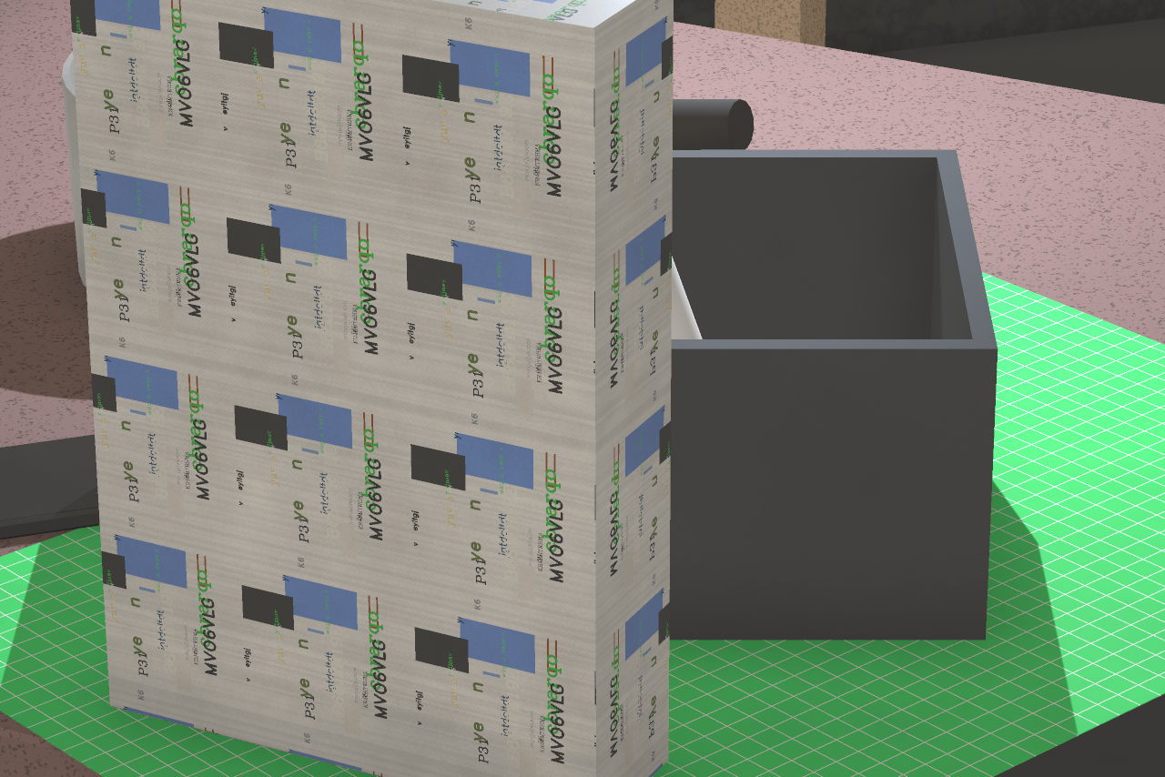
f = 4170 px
Range to the spot at 274,228? Use cm. 141
Give me the depth of the spot at 780,615. Use cm. 157
Tell me how far into the scene the spot at 262,693 sits, measured from the camera. Use cm. 149
Would you say the spot at 434,663 sits under 94 centimeters away from the camera? no
What's the distance between the spot at 75,436 and the spot at 262,693? Use cm. 28
What is the depth value of the spot at 108,508? Use cm. 149
What is the depth value of the spot at 399,60? Use cm. 136
